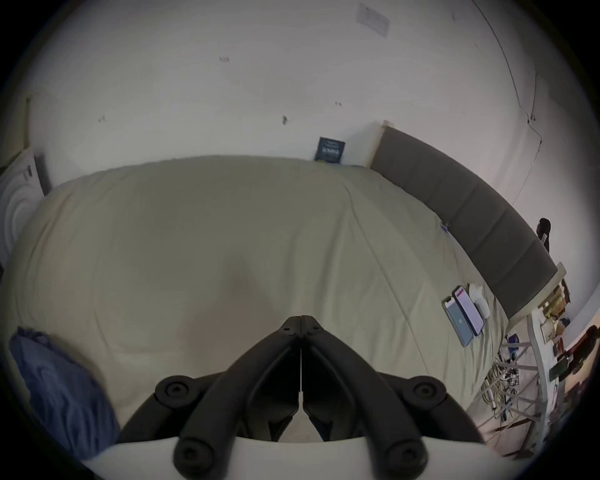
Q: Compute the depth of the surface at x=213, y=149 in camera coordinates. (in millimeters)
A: Depth: 732 mm.
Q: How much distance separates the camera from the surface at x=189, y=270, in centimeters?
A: It's about 25.9 cm away.
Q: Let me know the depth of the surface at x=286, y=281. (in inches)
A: 11.6 in, roughly.
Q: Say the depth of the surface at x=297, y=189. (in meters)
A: I'd say 0.537 m.
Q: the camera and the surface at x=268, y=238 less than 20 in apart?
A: yes
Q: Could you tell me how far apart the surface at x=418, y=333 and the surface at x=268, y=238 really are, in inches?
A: Roughly 14.3 in.
